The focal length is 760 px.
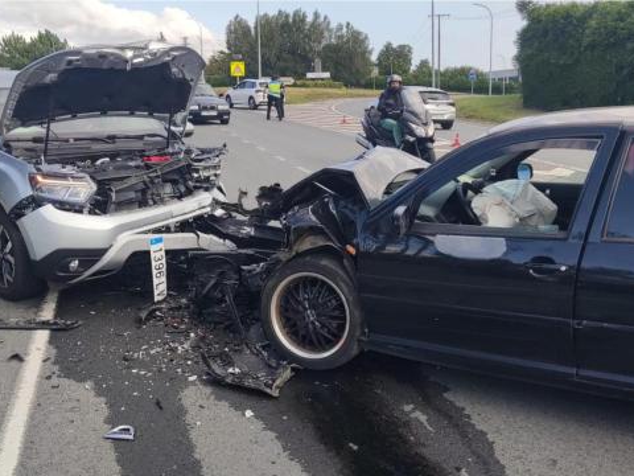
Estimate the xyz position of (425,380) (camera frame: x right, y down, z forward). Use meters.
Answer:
(0.63, 0.83, 4.44)

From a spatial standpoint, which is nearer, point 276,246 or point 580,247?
point 580,247

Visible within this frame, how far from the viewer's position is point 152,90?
678 cm

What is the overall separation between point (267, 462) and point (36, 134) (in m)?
3.84

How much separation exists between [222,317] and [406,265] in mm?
1671

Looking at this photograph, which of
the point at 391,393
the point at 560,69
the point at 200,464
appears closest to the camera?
the point at 200,464

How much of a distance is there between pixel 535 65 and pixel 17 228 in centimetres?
3165

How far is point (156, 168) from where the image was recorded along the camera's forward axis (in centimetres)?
595

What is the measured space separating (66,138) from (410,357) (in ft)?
12.2

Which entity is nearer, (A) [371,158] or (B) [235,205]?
(A) [371,158]

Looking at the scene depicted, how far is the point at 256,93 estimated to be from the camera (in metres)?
40.6

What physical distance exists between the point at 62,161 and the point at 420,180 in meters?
3.23

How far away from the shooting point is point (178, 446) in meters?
3.67

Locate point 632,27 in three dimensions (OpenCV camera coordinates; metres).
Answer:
(11.90, -7.96, 28.88)

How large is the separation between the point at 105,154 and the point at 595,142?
13.4 feet

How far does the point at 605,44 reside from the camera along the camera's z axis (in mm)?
30158

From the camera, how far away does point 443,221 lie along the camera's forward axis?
4177 mm

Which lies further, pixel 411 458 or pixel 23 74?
pixel 23 74

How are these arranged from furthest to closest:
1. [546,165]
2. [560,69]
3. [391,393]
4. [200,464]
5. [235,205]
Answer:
[560,69] → [235,205] → [546,165] → [391,393] → [200,464]

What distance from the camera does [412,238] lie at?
4019 millimetres

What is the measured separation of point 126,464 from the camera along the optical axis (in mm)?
3500

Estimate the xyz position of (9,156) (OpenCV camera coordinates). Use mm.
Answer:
(-2320, -614, 5742)

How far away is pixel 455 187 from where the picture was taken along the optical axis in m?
4.35
